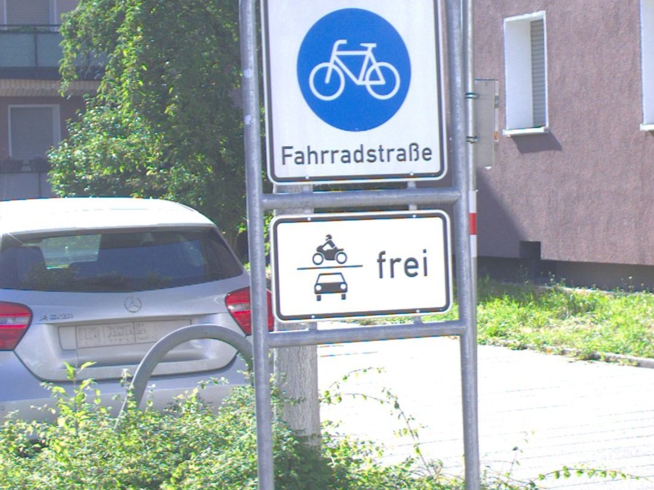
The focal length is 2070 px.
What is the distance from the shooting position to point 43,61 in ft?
140

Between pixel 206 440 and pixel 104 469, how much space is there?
565 mm

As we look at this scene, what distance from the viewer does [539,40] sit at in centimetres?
2418

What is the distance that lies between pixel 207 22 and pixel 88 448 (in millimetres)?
17980

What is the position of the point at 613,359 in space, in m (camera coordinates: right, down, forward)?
(2.12, 0.84, 15.28)

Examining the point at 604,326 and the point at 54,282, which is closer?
the point at 54,282

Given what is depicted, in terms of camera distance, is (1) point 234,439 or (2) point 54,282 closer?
(1) point 234,439

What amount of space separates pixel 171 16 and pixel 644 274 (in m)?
7.07

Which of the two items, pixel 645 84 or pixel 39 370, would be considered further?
pixel 645 84

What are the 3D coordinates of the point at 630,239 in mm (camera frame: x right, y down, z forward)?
(3226, -55, 21943)

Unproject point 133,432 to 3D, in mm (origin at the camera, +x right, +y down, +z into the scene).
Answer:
(-747, 719, 7988)

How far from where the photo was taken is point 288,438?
688 centimetres

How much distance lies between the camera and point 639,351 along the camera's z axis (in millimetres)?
15252

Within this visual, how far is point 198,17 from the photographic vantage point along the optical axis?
1014 inches

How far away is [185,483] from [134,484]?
448 millimetres

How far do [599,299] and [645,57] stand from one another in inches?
122

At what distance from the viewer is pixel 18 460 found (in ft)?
27.2

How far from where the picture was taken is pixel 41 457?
27.6ft

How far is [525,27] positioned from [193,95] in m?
4.22

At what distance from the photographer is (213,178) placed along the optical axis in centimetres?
2742

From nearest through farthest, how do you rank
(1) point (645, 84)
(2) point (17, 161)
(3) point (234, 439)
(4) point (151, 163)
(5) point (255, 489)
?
(5) point (255, 489) < (3) point (234, 439) < (1) point (645, 84) < (4) point (151, 163) < (2) point (17, 161)

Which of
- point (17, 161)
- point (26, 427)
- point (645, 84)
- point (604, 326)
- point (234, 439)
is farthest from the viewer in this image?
point (17, 161)

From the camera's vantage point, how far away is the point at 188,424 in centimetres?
876
